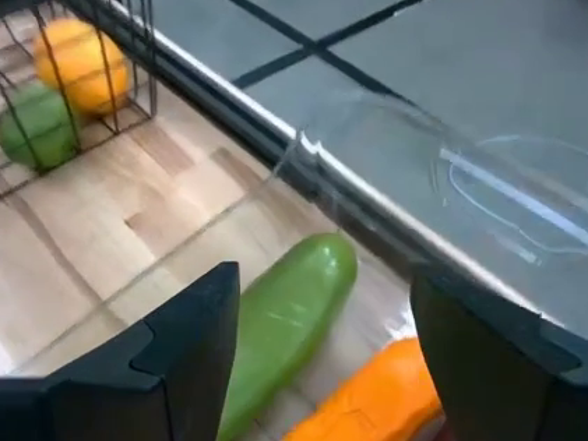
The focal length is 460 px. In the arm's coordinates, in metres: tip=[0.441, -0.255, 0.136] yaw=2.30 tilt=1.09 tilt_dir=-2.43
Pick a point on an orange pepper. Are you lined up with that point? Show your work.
Orange pepper: pixel (359, 430)
Going straight down, the gripper lands at: (311, 418)
Gap right in the picture: about 0.019 m
Gap up in the picture: about -0.005 m
Picture right, in the arm's axes = (cos(yaw), sin(yaw)) = (cos(2.30), sin(2.30)) = (-0.666, 0.746)
Picture up, in the arm's axes = (-sin(yaw), cos(yaw)) = (-0.746, -0.666)
Move = gap right * picture right + gap up * picture up = 0.019 * (-0.666, 0.746) + (-0.005) * (-0.746, -0.666) = (-0.009, 0.018) m
New position = tip + move = (0.441, -0.255) + (-0.009, 0.018) = (0.432, -0.237) m
Length of the move = sqrt((-0.009)^2 + 0.018^2) = 0.02012 m
Lined up (within 0.02 m)? 0.02012 >= 0.02, so no
